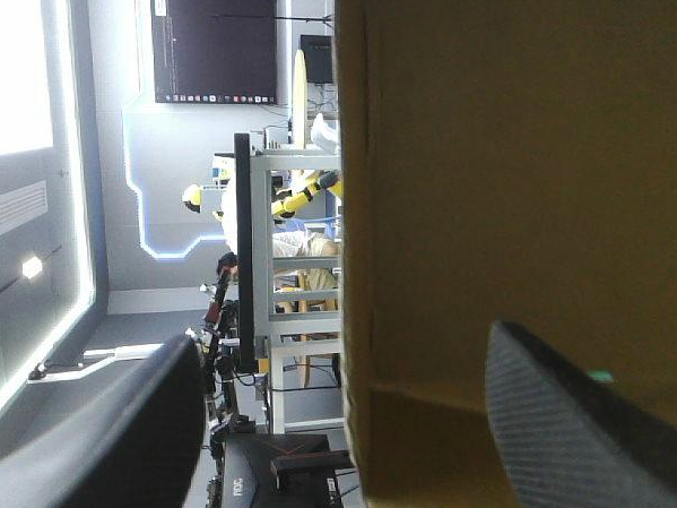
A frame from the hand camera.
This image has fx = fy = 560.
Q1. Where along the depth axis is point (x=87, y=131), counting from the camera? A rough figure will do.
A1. 503 centimetres

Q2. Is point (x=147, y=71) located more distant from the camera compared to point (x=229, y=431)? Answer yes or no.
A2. yes

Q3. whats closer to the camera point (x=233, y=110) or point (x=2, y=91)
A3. point (x=2, y=91)

